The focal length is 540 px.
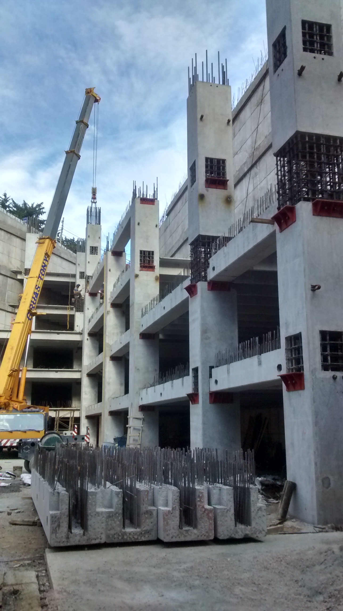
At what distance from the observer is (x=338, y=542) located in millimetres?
9328

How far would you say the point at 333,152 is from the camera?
14.2 m

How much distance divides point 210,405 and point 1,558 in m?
11.9

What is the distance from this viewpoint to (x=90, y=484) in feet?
31.7

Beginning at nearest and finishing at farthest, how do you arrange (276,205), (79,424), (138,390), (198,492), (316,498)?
1. (198,492)
2. (316,498)
3. (276,205)
4. (138,390)
5. (79,424)

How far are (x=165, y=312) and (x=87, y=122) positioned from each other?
12.7 metres

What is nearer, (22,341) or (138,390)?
(22,341)

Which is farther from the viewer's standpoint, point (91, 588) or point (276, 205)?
point (276, 205)

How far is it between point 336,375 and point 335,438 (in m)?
1.42

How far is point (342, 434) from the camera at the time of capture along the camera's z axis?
12117mm

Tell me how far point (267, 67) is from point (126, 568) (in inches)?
1026

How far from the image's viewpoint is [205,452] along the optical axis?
11.2 metres

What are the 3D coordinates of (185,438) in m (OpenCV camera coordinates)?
(1.03, 9.39, 37.94)

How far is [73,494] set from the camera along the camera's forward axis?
30.3ft

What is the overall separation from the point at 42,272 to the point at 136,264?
5.65 m

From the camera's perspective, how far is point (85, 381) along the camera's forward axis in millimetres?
45562

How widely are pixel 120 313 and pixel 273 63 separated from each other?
80.1ft

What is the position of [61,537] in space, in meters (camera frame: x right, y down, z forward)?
(-1.75, 3.69, 8.54)

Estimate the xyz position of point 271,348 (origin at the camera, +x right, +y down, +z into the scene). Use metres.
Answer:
(2.83, 1.23, 15.19)

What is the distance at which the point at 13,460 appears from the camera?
28.5 m

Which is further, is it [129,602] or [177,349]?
[177,349]

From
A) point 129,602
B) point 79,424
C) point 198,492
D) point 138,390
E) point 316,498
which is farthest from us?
point 79,424

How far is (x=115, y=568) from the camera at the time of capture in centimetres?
756
